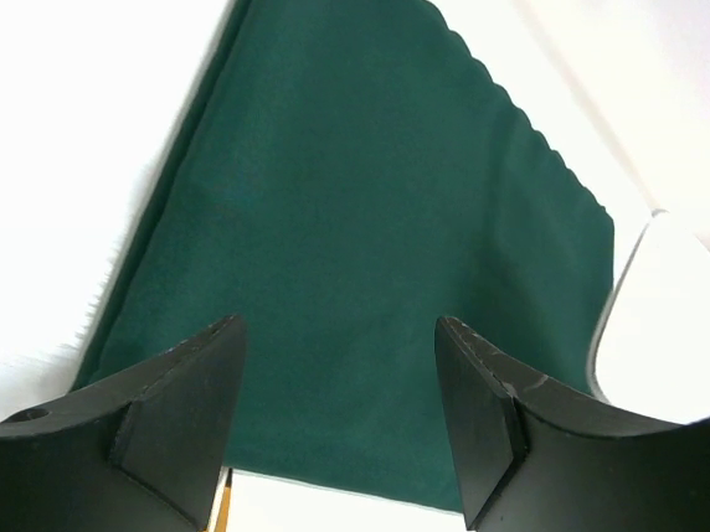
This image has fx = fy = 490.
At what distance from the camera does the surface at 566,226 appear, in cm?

47.1 centimetres

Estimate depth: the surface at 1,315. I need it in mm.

164 millimetres

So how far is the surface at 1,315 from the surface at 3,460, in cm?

14.3 centimetres

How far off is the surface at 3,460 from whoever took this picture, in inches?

1.9 inches

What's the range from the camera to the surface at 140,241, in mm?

196 millimetres

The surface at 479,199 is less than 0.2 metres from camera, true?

No

